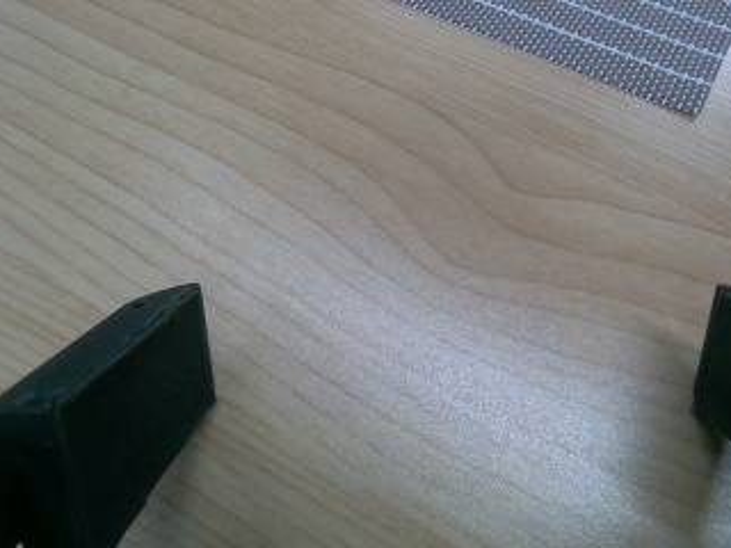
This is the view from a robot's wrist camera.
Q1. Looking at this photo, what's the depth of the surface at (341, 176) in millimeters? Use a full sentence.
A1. The surface at (341, 176) is at a depth of 120 millimeters.

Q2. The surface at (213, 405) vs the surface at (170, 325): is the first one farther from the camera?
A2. yes

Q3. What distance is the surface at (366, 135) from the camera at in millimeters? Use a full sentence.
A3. The z-distance from the camera to the surface at (366, 135) is 125 millimeters.

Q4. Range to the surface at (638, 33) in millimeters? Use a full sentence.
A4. The surface at (638, 33) has a depth from the camera of 134 millimeters.

